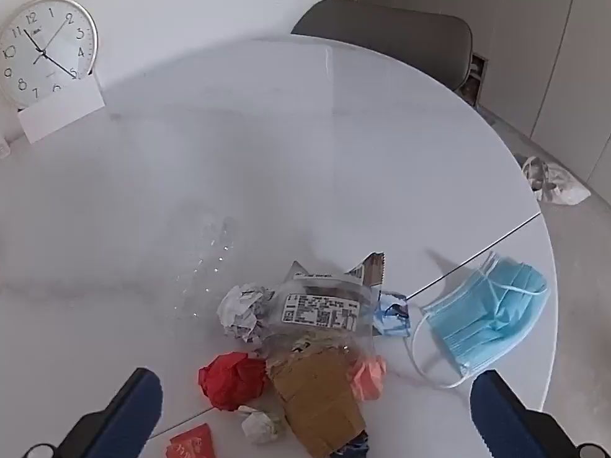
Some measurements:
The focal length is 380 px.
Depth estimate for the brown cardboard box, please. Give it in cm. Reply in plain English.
From where the picture was taken, the brown cardboard box is about 28.0 centimeters away.
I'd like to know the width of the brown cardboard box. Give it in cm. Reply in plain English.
To fit around the brown cardboard box, the fingers should spread 5.3 centimeters.
